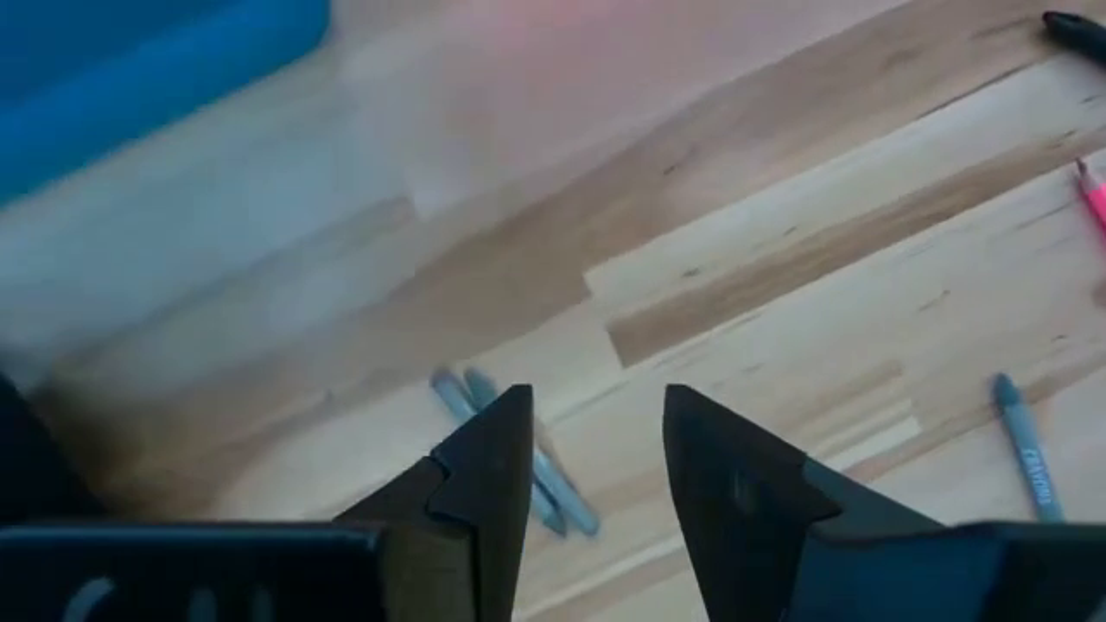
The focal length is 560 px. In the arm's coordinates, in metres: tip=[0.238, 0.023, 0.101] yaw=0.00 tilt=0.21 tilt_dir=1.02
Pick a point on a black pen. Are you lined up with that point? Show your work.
Black pen: at (1077, 31)
Going straight down, the gripper lands at: (551, 315)
Gap right in the picture ≈ 0.208 m
Gap up in the picture ≈ 0.111 m
Picture right, in the arm's axes = (cos(yaw), sin(yaw)) = (cos(0.00), sin(0.00)) = (1.000, 0.000)
Picture up, in the arm's axes = (-sin(yaw), cos(yaw)) = (0.000, 1.000)
Move = gap right · picture right + gap up · picture up = 0.208 · (1.000, 0.000) + 0.111 · (0.000, 1.000) = (0.208, 0.111) m
New position = tip + move = (0.238, 0.023) + (0.208, 0.111) = (0.446, 0.134) m
Length of the move = √(0.208² + 0.111²) = 0.236 m
Lined up (within 0.02 m)? 0.236 ≥ 0.02, so no
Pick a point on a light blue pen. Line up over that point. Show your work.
Light blue pen: at (1015, 413)
Going straight down, the gripper lands at: (551, 315)
Gap right in the picture ≈ 0.211 m
Gap up in the picture ≈ -0.049 m
Picture right, in the arm's axes = (cos(yaw), sin(yaw)) = (cos(0.00), sin(0.00)) = (1.000, 0.000)
Picture up, in the arm's axes = (-sin(yaw), cos(yaw)) = (0.000, 1.000)
Move = gap right · picture right + gap up · picture up = 0.211 · (1.000, 0.000) + (-0.049) · (0.000, 1.000) = (0.211, -0.049) m
New position = tip + move = (0.238, 0.023) + (0.211, -0.049) = (0.449, -0.026) m
Length of the move = √(0.211² + (-0.049)²) = 0.217 m
Lined up before the move (within 0.02 m)? 0.217 ≥ 0.02, so no
